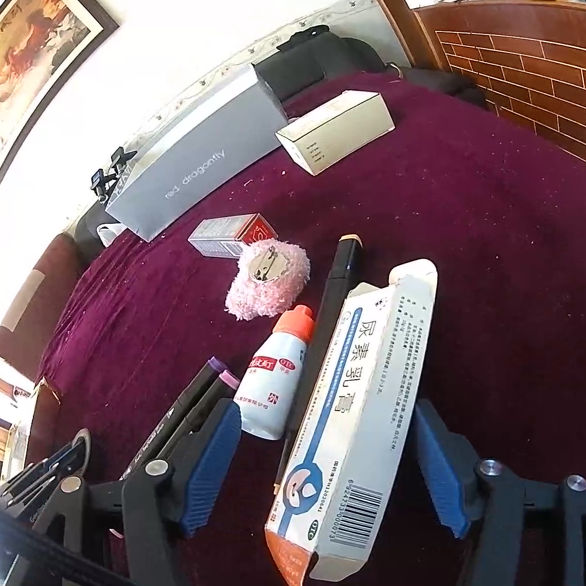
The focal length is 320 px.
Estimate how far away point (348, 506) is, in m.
0.085
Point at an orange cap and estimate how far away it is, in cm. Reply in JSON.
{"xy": [295, 322], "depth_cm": 15.7}
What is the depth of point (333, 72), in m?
1.062
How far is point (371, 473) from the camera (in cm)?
9.1
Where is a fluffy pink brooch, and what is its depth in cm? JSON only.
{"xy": [269, 285], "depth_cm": 17.9}
